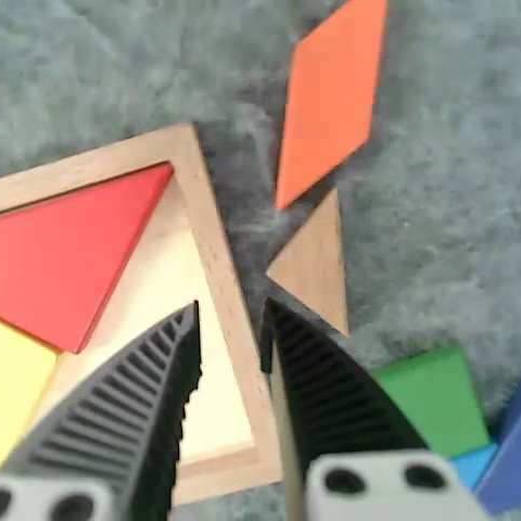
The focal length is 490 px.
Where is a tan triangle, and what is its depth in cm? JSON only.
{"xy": [307, 268], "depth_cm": 15.7}
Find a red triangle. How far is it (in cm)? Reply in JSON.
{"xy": [39, 266], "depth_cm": 15.6}
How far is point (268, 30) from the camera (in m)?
0.154
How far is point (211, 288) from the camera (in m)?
0.159
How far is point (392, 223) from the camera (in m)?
0.162
